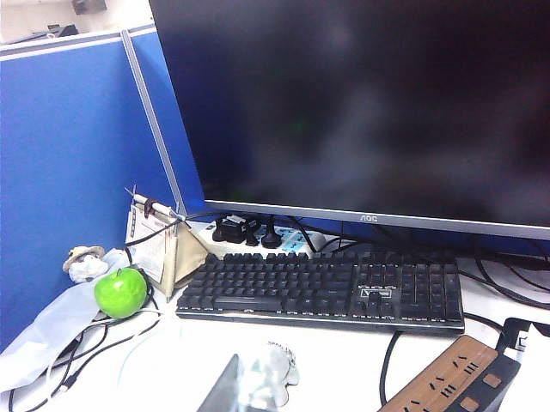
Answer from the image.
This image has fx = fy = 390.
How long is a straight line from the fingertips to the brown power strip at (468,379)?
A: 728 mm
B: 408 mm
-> B
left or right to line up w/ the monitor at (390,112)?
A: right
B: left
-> A
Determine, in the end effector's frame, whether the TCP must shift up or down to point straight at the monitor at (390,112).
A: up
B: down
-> B
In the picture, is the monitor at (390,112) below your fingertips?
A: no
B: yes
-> A
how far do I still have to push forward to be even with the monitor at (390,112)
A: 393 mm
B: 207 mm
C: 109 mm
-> A
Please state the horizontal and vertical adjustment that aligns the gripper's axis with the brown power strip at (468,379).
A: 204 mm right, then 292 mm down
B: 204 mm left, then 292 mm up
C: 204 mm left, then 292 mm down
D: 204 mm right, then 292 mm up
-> A
